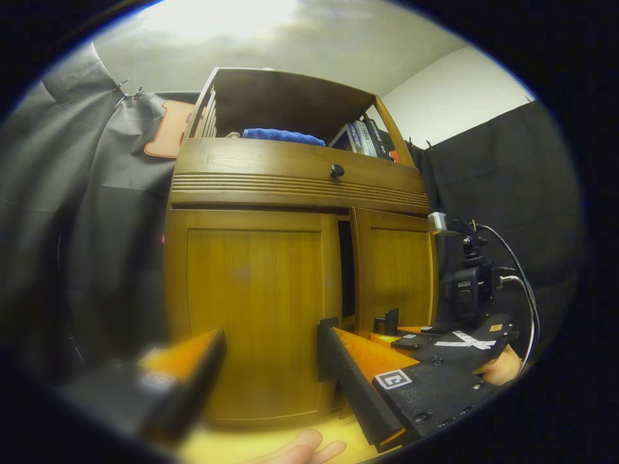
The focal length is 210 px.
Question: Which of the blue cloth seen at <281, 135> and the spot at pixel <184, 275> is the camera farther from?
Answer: blue cloth seen at <281, 135>

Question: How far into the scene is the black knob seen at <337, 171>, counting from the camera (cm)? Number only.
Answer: 34.7

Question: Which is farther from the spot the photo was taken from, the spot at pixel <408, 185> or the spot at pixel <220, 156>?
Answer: spot at pixel <408, 185>

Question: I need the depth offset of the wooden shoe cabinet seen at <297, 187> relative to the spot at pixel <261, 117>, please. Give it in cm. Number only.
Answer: -33.0

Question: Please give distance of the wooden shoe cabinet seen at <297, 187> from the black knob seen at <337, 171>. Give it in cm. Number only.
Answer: 8.1

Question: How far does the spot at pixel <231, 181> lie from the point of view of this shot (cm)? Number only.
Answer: 29.5

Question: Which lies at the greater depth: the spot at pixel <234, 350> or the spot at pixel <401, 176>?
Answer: spot at pixel <401, 176>

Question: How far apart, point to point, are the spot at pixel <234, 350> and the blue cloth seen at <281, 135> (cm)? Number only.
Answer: 44.8

